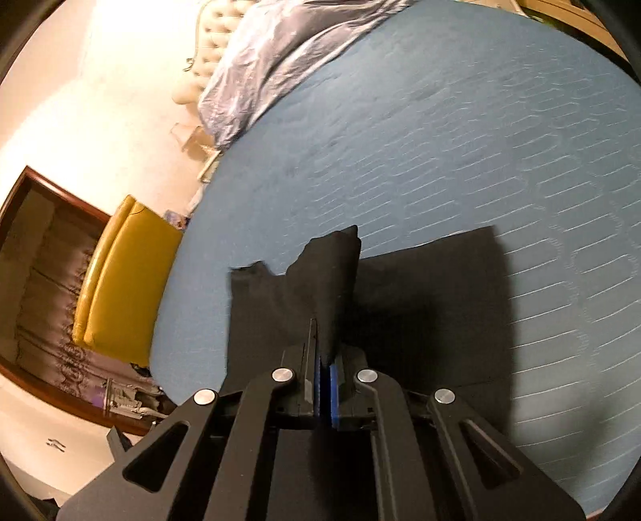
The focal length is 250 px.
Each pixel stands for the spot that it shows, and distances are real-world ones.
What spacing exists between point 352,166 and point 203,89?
1.95 metres

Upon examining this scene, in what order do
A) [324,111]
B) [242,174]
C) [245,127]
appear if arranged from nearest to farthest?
1. [324,111]
2. [242,174]
3. [245,127]

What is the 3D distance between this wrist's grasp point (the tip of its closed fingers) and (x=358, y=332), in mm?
95

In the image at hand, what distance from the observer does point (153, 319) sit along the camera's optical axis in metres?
1.03

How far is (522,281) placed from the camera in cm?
13.7

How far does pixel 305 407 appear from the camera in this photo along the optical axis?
6.8 cm

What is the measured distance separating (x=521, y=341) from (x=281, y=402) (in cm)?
15.8

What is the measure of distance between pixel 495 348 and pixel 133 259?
1.38m

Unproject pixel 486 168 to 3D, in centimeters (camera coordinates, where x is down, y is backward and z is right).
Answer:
(-9.3, -18.9, 15.9)

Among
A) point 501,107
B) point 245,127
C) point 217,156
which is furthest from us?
point 217,156

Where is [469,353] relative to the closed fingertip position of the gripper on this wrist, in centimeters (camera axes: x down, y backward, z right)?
(2.6, -1.5, 10.2)

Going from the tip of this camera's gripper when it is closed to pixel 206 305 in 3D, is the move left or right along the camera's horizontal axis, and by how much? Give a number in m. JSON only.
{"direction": "left", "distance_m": 0.281}

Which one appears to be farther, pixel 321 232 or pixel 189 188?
pixel 189 188

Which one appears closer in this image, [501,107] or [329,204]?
[501,107]

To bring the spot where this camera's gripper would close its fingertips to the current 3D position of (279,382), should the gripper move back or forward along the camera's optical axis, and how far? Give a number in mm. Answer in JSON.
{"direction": "back", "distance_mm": 54}

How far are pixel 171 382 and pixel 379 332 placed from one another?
0.66m

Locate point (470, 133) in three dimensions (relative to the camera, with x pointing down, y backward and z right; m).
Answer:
(-0.149, -0.214, 0.166)

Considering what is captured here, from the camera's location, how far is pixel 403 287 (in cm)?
20.5

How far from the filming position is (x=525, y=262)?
0.459 ft

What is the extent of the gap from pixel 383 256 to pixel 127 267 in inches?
49.36

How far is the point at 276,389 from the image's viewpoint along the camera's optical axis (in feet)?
0.23

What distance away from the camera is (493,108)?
198 millimetres

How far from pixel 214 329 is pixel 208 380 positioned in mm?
108

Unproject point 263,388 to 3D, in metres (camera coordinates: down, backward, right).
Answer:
(0.040, -0.071, -0.019)

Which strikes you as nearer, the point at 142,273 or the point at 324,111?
the point at 324,111

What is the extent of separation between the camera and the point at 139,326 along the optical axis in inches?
37.57

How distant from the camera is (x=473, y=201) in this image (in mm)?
190
